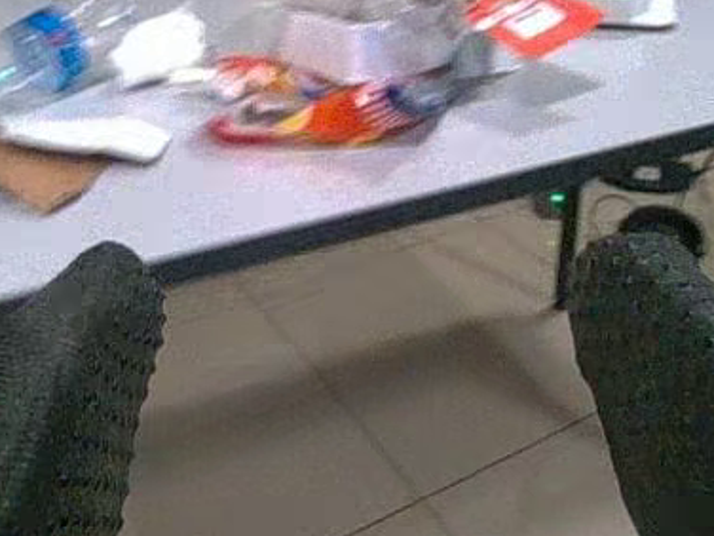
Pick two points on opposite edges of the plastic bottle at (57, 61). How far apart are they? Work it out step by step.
Physical size: about 5.6 cm
Opposite edges: (33, 12), (73, 92)
Size in pixels = sqrt((73 - 33)^2 + (92 - 12)^2) = 89 px
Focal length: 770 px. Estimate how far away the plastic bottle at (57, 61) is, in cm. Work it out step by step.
Depth = focal length * physical size / size in pixels = 770 * 5.6 / 89 = 48.4 cm
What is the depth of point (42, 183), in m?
0.388
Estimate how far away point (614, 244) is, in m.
0.095
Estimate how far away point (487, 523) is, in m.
1.003
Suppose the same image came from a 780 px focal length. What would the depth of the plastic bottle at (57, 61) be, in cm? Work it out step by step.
Depth = focal length * physical size / size in pixels = 780 * 5.6 / 89 = 49.1 cm
